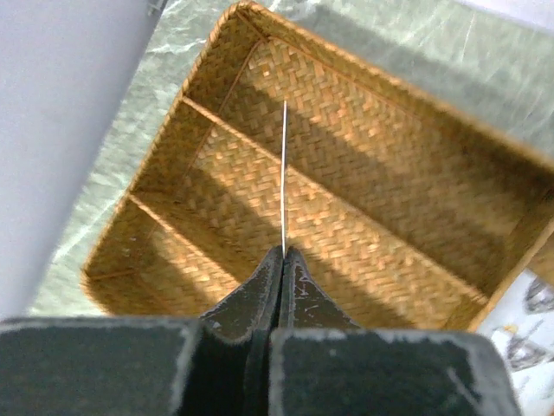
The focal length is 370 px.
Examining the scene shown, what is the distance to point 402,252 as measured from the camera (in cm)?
27.5

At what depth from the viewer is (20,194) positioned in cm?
35.3

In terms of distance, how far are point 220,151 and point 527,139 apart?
23.9 centimetres

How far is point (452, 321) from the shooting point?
0.815ft

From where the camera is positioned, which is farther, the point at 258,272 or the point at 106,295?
the point at 106,295

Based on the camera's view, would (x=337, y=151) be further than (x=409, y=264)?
Yes

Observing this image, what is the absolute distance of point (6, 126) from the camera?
0.316 m

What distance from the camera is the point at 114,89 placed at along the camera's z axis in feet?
1.257

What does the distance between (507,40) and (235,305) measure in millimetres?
283

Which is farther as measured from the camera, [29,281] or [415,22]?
[29,281]

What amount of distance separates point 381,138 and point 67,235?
32.3cm

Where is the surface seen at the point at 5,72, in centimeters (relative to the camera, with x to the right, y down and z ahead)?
(-20.5, -10.3, 29.6)

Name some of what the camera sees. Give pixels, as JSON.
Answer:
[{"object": "thin pale card", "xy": [284, 173]}]

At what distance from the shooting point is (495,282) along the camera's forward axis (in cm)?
21.4

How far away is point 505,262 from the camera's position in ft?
0.724

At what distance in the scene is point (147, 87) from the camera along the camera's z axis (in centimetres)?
36.5

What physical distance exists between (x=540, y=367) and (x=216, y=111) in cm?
31.2

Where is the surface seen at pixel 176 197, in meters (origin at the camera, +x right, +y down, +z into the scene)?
(-0.090, -0.010, 0.342)
